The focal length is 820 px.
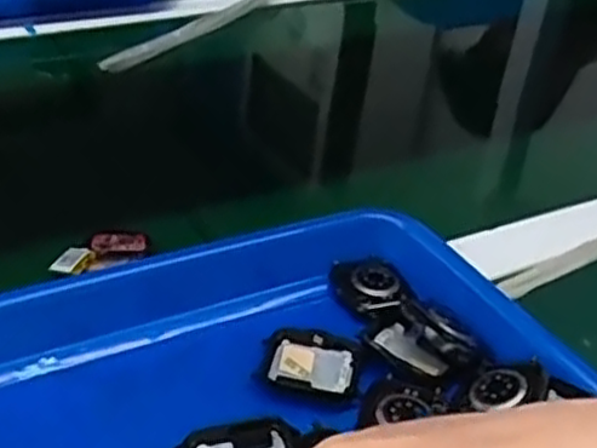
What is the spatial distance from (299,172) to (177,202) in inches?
14.16

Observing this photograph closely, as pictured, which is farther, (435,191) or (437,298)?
(435,191)

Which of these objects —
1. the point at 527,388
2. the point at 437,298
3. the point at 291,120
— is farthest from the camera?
the point at 291,120

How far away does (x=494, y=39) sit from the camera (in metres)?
1.176

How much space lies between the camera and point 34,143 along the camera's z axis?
6.769 ft

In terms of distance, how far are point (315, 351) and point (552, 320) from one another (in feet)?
0.787

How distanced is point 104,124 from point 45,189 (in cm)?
23.4

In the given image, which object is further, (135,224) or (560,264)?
(135,224)

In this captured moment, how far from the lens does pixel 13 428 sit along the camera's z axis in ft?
1.164

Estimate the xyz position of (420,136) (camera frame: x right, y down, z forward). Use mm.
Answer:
(257, -185, 1732)

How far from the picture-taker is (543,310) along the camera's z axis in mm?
565

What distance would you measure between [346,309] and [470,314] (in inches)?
2.38

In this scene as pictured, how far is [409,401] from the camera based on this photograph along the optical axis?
13.99 inches

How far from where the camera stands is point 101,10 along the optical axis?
74.4 centimetres

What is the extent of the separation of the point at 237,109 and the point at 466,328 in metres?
1.723

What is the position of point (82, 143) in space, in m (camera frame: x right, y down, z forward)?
(-0.566, -0.211, 2.118)

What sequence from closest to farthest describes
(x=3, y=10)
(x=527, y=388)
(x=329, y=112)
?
1. (x=527, y=388)
2. (x=3, y=10)
3. (x=329, y=112)

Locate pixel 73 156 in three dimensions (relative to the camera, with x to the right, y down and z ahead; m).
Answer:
(-0.590, -0.176, 2.115)

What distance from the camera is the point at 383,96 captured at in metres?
1.680

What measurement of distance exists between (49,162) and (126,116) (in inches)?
9.26

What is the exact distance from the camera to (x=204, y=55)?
6.569 ft

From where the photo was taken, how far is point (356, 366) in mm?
376

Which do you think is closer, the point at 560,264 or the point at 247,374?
the point at 247,374
